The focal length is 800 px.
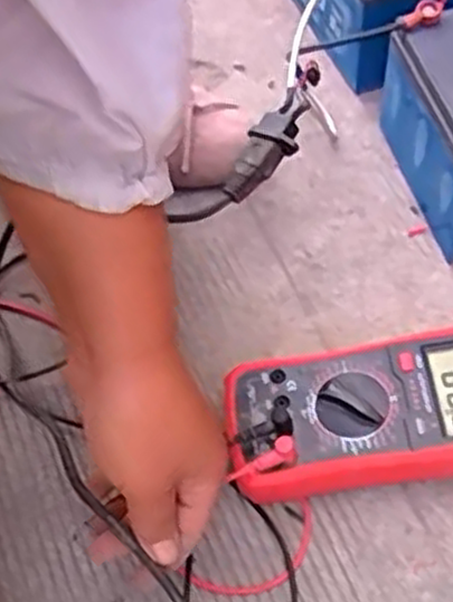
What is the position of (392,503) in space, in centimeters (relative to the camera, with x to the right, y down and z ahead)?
(10.5, 12.9, 49.1)

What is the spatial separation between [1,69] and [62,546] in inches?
11.54

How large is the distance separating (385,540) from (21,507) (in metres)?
0.23

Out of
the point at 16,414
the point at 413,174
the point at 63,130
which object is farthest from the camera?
the point at 413,174

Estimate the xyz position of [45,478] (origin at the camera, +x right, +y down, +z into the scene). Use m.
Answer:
(-0.117, 0.115, 0.517)

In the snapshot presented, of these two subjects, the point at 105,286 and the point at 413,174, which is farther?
the point at 413,174

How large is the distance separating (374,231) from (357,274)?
4.4 cm

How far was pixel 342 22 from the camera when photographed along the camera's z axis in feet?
2.25

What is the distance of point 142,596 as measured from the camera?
0.47 meters

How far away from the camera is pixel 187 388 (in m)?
0.38

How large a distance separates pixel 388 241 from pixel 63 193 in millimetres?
337

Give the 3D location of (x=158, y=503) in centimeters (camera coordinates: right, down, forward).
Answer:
(-3.3, 9.7, 37.7)

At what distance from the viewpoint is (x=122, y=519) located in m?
0.42

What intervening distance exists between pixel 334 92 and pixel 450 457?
363 mm

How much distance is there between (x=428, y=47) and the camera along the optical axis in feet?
1.92

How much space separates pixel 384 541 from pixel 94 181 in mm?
284

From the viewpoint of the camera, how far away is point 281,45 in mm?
748

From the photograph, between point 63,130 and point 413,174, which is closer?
point 63,130

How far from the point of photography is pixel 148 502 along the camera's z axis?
0.38 metres

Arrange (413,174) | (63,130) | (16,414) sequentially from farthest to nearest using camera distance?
(413,174) → (16,414) → (63,130)

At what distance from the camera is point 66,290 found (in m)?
0.36

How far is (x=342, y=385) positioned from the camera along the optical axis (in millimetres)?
492
